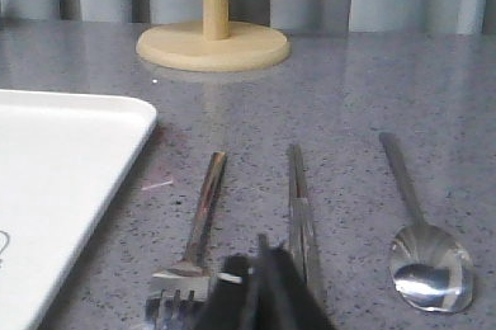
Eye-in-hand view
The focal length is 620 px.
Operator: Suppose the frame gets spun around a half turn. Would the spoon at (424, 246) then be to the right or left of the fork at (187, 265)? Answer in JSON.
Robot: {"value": "left"}
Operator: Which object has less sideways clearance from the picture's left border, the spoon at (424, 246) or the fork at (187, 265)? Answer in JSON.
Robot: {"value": "the fork"}
